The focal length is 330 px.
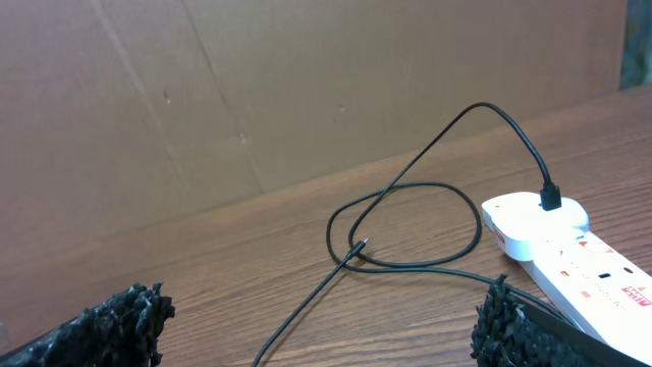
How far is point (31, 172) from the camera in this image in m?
0.65

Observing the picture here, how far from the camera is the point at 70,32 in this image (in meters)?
0.55

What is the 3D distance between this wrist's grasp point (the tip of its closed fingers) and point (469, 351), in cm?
22.1

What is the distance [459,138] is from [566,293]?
399 millimetres

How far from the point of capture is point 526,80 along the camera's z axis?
1.859 feet

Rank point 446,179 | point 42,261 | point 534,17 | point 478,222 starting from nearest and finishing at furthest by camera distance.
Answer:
point 478,222 < point 446,179 < point 534,17 < point 42,261

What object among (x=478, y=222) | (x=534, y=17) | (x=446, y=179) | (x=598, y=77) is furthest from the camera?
(x=598, y=77)

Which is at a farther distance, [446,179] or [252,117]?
[252,117]

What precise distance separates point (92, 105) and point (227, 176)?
27.2 cm

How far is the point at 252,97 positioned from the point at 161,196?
0.929 ft

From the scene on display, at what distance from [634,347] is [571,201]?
0.388ft

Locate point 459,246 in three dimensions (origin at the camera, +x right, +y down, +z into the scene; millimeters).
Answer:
(150, 70, 361)

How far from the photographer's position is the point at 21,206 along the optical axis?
2.242ft

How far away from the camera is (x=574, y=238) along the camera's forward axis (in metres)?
0.27

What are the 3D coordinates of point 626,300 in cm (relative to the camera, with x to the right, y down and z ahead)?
(21.0, 8.2, 22.7)

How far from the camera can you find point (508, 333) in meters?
0.08

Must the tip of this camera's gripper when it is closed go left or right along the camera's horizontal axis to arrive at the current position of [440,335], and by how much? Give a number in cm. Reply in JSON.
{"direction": "right", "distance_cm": 9.9}

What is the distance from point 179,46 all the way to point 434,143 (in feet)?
1.54

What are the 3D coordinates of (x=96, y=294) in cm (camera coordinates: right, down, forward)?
(-35.5, 17.6, 51.3)

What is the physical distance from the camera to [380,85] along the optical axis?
57.4 centimetres

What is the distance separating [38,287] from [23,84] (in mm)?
368

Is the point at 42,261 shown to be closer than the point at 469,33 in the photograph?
No

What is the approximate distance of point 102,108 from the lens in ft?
1.97

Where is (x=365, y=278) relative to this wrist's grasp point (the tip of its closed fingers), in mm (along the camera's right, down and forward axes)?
(47, 71, 268)

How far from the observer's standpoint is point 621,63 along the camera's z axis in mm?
554

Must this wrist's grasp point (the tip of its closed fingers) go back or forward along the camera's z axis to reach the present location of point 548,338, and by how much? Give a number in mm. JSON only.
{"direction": "back", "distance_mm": 27}

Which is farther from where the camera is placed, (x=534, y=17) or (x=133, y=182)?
(x=133, y=182)
